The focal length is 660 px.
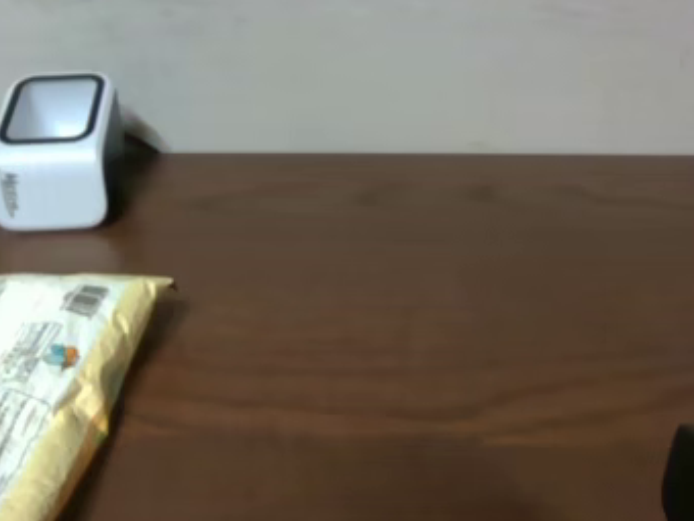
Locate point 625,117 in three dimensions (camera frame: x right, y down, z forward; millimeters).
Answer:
(240, -124, 582)

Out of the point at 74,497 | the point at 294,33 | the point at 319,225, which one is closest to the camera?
the point at 74,497

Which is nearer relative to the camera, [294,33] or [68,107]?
[68,107]

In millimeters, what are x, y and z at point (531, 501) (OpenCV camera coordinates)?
(79, 104, 288)

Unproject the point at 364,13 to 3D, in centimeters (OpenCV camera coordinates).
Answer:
(1.4, -20.0, 53.7)

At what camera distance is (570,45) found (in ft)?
1.798

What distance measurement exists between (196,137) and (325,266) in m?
0.229

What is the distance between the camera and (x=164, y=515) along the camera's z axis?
0.921 ft

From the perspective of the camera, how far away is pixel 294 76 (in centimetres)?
56.8

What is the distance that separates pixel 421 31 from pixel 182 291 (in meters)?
0.291

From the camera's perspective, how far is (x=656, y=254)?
459 mm

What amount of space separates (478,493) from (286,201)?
0.987 feet

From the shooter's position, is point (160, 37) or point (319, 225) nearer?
point (319, 225)

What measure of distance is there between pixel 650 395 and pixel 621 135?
316mm

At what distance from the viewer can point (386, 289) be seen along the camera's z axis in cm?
42.5

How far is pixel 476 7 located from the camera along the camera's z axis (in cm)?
53.2

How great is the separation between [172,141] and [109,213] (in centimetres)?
11.8

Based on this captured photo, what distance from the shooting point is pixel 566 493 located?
0.292 metres

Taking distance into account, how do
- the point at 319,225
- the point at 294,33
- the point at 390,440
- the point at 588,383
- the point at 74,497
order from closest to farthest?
the point at 74,497
the point at 390,440
the point at 588,383
the point at 319,225
the point at 294,33

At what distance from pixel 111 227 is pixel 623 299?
36.2cm

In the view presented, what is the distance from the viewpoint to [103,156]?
47.4 cm

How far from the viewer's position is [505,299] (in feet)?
1.365

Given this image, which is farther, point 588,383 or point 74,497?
point 588,383
